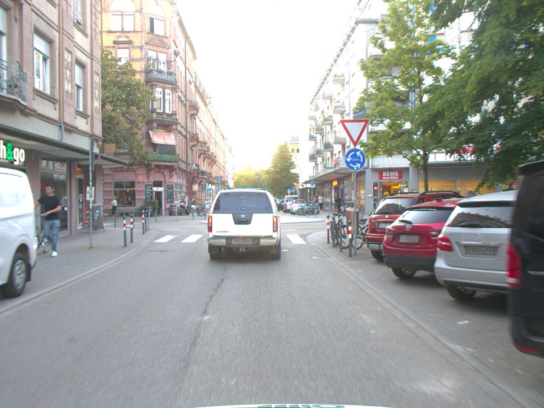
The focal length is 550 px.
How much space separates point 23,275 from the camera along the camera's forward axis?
8.64 metres

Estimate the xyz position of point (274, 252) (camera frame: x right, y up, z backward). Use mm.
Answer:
(66, -1169, -13812)

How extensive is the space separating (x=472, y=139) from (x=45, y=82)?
1550 cm

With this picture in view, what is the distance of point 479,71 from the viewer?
12235mm

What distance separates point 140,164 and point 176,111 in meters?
7.25

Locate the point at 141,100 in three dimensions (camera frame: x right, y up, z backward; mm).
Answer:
(-10225, 7694, -42926)

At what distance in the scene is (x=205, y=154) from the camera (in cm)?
7965

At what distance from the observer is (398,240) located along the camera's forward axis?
10.1 metres

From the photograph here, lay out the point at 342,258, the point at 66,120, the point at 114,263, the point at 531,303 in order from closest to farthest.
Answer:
the point at 531,303 → the point at 114,263 → the point at 342,258 → the point at 66,120

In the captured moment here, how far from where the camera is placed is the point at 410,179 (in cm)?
4205

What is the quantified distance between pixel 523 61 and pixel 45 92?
16.2 metres

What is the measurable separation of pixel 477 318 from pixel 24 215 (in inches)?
269

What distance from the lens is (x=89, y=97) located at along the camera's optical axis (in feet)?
82.5

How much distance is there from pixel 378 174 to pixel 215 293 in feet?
117

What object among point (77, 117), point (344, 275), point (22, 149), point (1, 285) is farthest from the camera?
point (77, 117)

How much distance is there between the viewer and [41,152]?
19.1 meters

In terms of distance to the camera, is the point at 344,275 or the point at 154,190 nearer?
the point at 344,275

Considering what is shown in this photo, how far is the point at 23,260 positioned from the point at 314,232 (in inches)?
648

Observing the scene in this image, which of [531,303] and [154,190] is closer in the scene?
[531,303]

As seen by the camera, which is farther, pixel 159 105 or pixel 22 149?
pixel 159 105

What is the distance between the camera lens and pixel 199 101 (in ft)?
251

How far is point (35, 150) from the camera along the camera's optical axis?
18.4 m

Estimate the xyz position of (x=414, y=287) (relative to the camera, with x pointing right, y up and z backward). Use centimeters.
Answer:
(244, -136, -938)
